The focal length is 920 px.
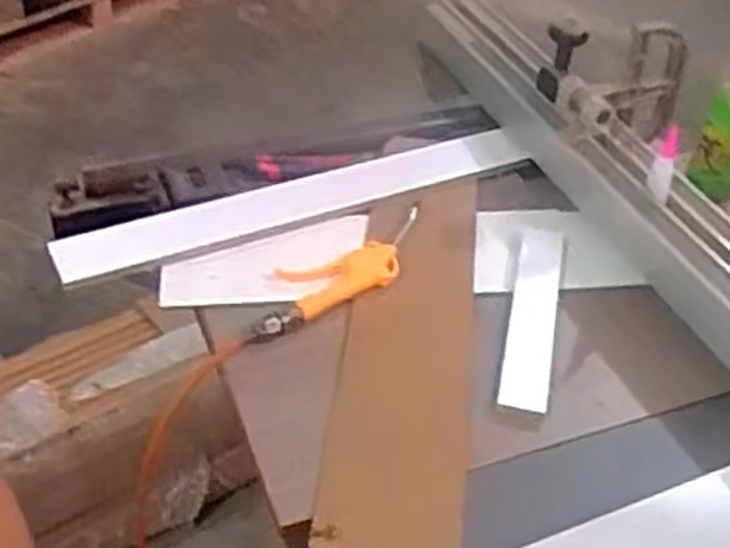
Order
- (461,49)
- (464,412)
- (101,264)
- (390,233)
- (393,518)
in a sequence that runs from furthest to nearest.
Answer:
(461,49) > (390,233) > (101,264) > (464,412) > (393,518)

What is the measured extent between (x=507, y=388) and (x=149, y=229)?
42.7 cm

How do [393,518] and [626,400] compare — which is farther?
[626,400]

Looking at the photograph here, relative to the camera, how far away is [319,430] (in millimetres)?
841

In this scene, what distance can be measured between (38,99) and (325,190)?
174.7cm

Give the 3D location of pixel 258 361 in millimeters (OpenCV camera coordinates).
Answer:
(-103, 85, 903)

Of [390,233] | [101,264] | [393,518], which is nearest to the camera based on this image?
[393,518]

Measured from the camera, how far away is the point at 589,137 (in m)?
1.08

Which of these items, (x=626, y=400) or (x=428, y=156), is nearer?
(x=626, y=400)

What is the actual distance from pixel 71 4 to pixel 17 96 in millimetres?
349

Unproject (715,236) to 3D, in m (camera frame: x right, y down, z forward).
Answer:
(0.375, -0.040, 0.966)

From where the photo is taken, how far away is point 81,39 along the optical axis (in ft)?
9.07

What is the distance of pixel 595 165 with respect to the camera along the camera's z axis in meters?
1.07

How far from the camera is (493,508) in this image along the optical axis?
78.5 cm

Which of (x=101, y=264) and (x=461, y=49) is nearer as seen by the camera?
(x=101, y=264)

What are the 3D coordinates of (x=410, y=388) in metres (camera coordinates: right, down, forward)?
(0.043, 0.107, 0.866)

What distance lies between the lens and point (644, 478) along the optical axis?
80.8cm

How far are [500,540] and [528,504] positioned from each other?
0.05 metres

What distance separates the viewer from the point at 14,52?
262.7 centimetres

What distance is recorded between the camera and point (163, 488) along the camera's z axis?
1636 mm

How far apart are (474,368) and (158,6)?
85.93 inches

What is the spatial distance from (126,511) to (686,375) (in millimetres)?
991

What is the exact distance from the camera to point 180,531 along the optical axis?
5.484 feet
